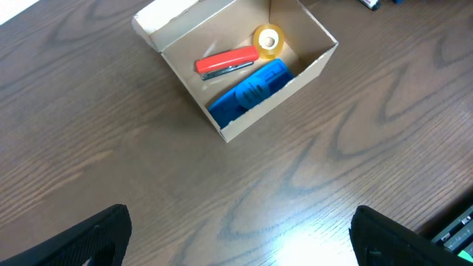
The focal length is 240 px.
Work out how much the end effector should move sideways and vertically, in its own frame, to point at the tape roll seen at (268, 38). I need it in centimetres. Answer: Go 5.1 centimetres right and 3.9 centimetres up.
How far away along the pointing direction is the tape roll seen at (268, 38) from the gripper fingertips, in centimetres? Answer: About 36.0 centimetres, forward only.
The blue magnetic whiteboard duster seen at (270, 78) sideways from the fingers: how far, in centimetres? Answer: From here, 5.0 centimetres right.
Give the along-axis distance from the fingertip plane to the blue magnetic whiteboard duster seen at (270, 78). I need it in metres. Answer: Approx. 0.305 metres.
